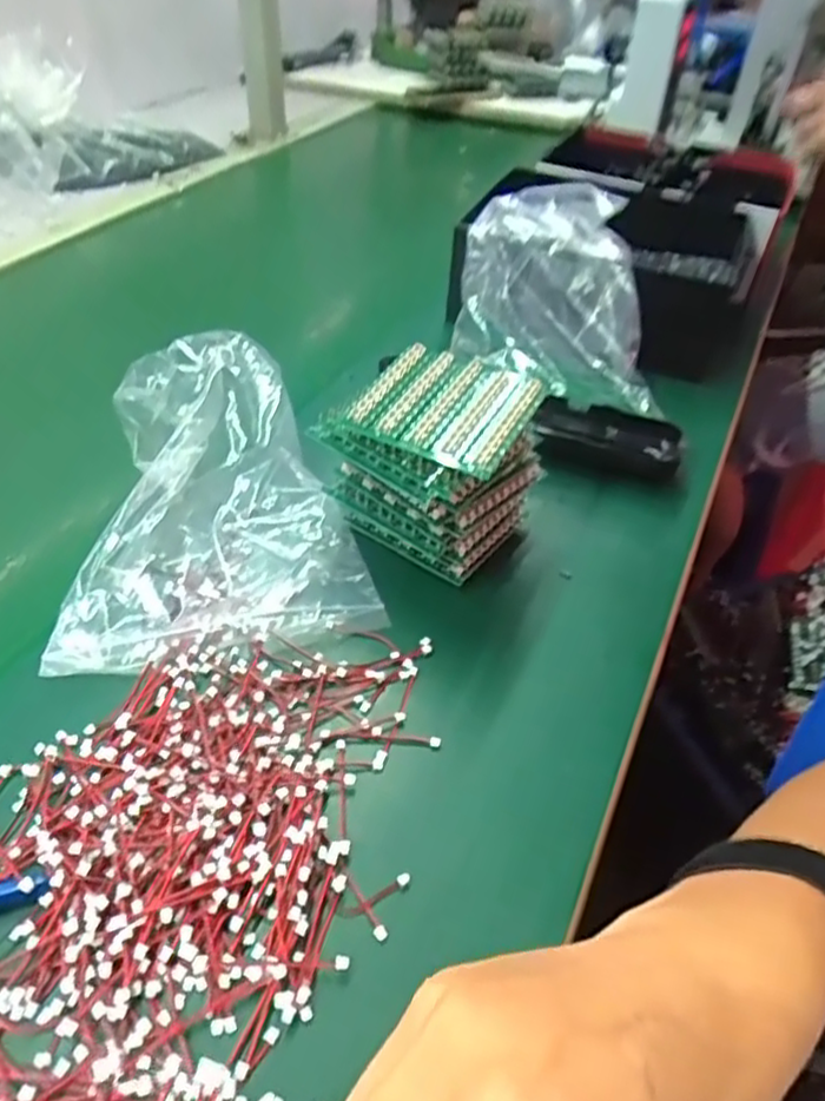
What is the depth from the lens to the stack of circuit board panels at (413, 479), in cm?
43.4
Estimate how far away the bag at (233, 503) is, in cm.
44.6
